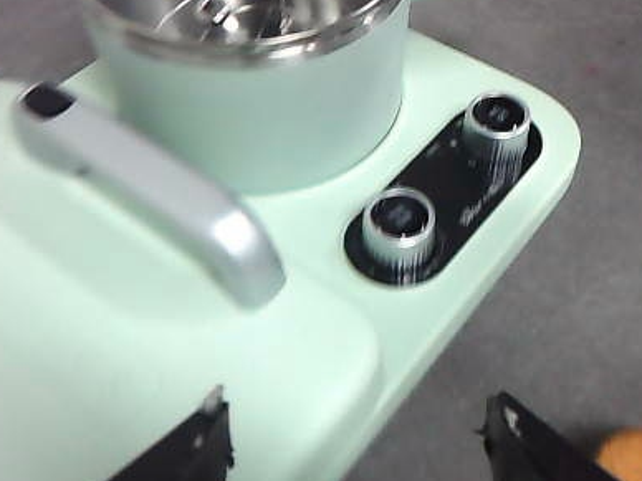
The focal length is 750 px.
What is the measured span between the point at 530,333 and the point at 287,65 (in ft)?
0.610

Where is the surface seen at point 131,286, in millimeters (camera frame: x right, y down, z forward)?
(-78, 19, 314)

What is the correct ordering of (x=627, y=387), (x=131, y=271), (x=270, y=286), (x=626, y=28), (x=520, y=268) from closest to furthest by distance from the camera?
(x=270, y=286) → (x=131, y=271) → (x=627, y=387) → (x=520, y=268) → (x=626, y=28)

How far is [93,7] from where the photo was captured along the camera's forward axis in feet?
1.043

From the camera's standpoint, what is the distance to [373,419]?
1.006 feet

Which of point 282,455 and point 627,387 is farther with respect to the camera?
point 627,387

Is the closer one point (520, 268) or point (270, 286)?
point (270, 286)

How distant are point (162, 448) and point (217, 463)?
0.011 m

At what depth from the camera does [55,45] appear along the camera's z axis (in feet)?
1.769

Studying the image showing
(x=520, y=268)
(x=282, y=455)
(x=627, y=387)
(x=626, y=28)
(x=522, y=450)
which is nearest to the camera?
(x=522, y=450)

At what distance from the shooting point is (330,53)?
1.035 feet

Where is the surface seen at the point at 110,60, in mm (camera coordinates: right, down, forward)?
(-93, -80, 338)

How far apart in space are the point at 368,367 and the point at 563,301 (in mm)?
155

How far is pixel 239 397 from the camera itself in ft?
0.921

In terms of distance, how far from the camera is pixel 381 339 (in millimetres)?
320

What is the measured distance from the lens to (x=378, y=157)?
15.05 inches

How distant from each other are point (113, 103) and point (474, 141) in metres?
0.179

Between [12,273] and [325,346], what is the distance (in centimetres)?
13.6

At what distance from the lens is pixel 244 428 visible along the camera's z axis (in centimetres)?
27.3

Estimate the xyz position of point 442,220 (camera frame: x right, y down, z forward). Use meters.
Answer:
(0.058, -0.009, 0.352)

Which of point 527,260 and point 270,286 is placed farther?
point 527,260

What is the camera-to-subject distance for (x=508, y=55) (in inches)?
20.29

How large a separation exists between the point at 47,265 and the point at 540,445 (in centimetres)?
26.7
